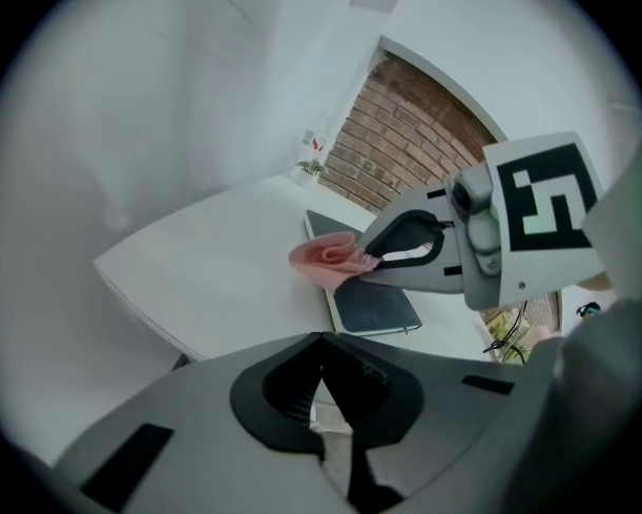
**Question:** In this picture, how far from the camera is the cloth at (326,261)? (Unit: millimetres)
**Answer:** approximately 122 mm

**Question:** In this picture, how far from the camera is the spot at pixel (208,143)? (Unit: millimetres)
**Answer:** approximately 230 mm

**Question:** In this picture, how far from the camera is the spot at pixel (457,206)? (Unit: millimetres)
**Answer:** approximately 91 mm

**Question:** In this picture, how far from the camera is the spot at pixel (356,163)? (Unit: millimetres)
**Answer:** approximately 663 mm

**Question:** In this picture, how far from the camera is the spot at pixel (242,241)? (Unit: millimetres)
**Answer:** approximately 168 mm

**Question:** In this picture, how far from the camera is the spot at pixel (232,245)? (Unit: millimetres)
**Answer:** approximately 157 mm

